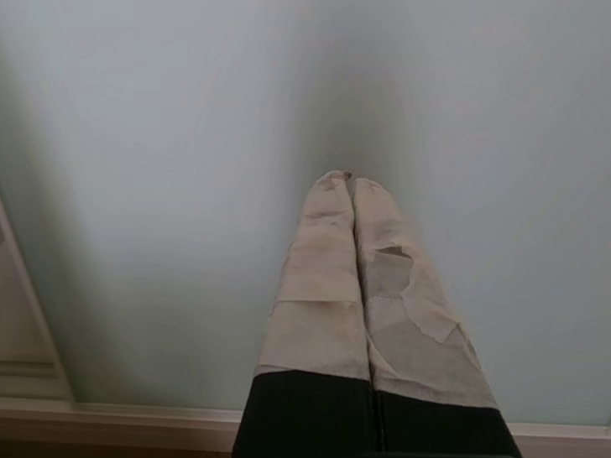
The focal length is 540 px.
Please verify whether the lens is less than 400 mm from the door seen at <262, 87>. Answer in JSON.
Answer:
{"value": false}
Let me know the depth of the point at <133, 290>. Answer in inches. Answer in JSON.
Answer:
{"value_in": 26.4}
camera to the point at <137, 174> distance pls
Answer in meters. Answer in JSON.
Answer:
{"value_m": 0.573}
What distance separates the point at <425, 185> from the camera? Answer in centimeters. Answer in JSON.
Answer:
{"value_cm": 56.4}
